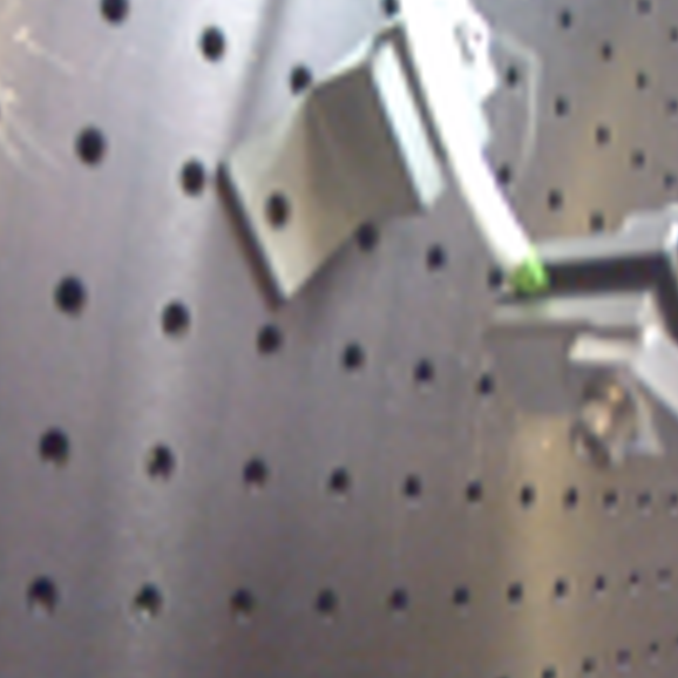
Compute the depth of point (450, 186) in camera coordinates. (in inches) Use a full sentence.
The depth of point (450, 186) is 8.0 in.
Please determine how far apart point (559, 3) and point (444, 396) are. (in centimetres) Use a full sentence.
Point (444, 396) lies at a distance from point (559, 3) of about 11.2 cm.
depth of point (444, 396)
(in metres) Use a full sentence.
Measured from the camera, point (444, 396) is 0.205 m away.
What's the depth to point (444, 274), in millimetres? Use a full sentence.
The distance from the camera to point (444, 274) is 203 mm.
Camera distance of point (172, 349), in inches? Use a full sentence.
From the lens, point (172, 349) is about 6.3 in away.
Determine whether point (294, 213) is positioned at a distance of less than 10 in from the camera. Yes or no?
Yes.
